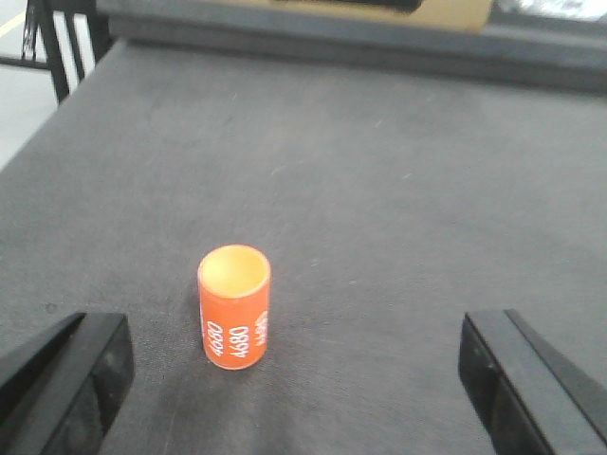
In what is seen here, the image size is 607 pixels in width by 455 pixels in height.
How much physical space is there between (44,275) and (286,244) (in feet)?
0.660

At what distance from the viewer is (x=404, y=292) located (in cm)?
39.6

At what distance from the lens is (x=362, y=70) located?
72.0cm

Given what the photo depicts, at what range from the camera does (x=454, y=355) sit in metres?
0.353

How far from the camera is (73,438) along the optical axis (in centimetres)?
8.1

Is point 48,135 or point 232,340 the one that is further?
point 48,135

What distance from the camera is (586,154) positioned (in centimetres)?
59.6

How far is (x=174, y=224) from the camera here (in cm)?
43.2

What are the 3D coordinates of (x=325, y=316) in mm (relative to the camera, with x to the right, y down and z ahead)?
(25, 85, 368)

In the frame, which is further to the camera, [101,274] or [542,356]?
[101,274]

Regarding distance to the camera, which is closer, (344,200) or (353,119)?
(344,200)

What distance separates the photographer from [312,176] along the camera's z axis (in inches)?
19.91

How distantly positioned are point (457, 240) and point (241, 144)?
0.845 feet

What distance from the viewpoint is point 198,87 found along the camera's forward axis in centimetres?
63.3

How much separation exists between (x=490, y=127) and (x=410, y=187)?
0.655 feet

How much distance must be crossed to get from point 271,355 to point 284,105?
370mm

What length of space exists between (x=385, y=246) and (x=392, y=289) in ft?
0.167

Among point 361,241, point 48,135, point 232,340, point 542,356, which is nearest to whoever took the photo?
point 542,356

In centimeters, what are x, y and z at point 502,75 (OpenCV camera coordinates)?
(32.7, -20.9, 73.9)

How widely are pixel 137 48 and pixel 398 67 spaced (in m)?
0.402

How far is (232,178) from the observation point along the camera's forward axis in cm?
49.0

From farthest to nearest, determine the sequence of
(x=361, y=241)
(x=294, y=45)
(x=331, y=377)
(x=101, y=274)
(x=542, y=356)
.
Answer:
(x=294, y=45) → (x=361, y=241) → (x=101, y=274) → (x=331, y=377) → (x=542, y=356)

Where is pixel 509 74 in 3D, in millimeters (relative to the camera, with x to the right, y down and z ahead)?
(338, -210, 739)
